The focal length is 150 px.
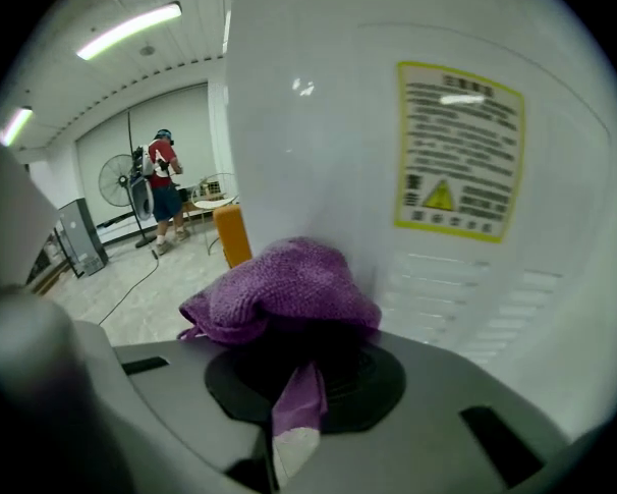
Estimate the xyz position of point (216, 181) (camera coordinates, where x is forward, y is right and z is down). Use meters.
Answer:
(2.558, -1.763, -1.230)

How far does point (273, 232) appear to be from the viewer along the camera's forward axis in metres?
0.105

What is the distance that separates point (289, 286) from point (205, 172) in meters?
3.452

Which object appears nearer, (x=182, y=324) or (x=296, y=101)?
(x=296, y=101)

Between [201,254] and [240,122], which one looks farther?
[201,254]

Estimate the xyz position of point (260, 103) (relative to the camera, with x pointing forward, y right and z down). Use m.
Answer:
(0.065, -0.028, -0.080)

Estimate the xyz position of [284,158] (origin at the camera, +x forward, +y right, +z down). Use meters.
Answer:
(0.078, -0.014, -0.049)

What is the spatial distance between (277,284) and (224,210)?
820 mm

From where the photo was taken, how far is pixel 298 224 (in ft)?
0.317

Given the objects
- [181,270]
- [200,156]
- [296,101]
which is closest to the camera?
[296,101]

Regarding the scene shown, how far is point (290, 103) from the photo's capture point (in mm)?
62

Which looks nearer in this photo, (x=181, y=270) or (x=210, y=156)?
(x=181, y=270)

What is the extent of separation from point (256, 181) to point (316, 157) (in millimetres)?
40

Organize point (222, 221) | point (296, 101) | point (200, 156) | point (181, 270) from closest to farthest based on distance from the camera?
point (296, 101) → point (222, 221) → point (181, 270) → point (200, 156)

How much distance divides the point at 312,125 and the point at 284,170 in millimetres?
28

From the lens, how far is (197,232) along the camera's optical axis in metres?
2.086

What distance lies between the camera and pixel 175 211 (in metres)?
1.719

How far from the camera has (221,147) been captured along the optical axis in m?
2.281

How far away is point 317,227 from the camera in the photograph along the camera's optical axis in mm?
94

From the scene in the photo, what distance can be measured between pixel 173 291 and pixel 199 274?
0.868ft

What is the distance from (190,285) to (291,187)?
1420 mm

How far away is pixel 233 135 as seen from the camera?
3.05 inches

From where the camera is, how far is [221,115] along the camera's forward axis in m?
2.020
